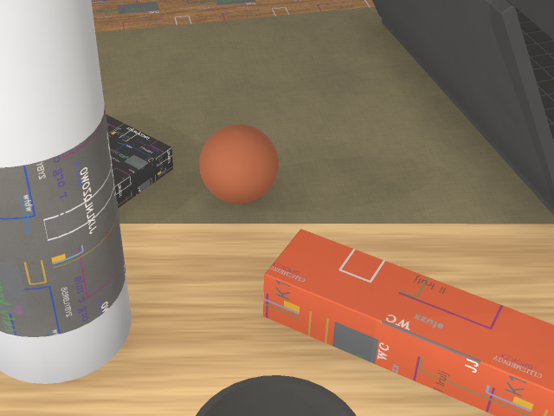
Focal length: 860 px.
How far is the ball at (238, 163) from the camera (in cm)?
58.8
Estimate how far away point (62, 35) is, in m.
0.366
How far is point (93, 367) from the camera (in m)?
0.493
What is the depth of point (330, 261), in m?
0.515
